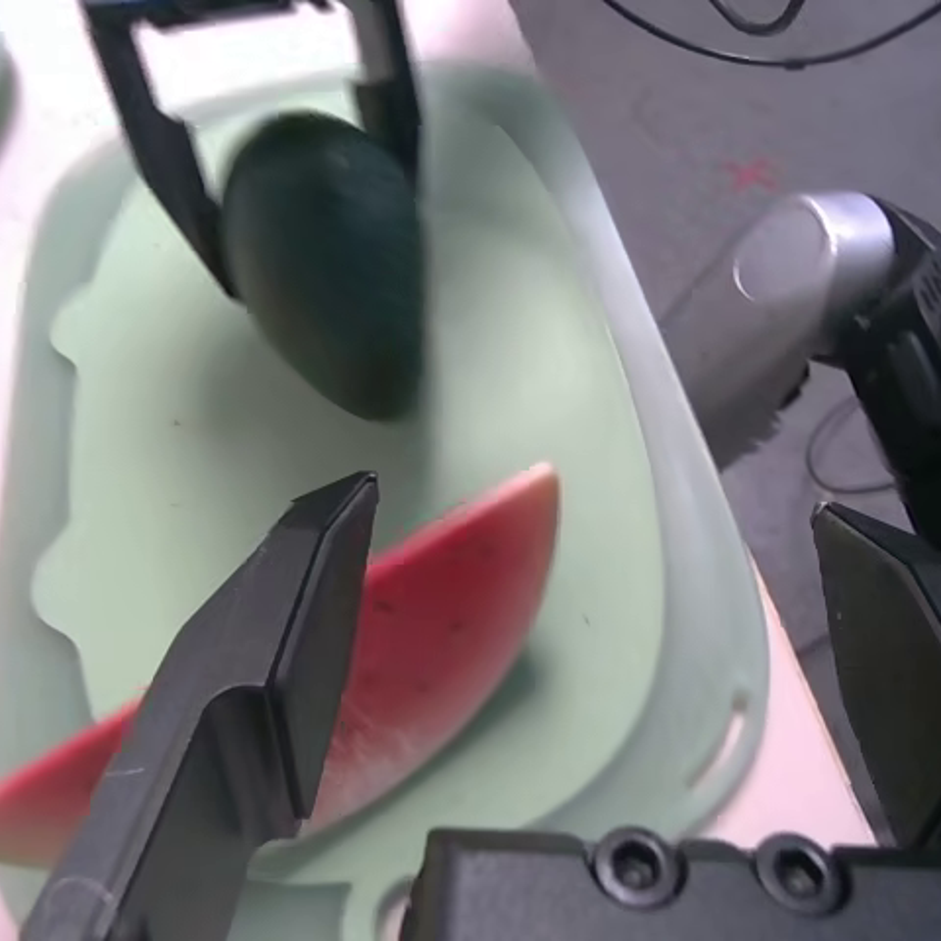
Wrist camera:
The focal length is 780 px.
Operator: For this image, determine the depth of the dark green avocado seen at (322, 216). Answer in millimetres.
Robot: 209
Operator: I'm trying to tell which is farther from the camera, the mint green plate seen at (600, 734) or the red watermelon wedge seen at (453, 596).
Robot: mint green plate
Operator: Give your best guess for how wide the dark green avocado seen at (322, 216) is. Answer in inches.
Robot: 2.3
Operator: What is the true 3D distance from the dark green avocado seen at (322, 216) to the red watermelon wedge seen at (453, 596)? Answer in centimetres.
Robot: 11.7
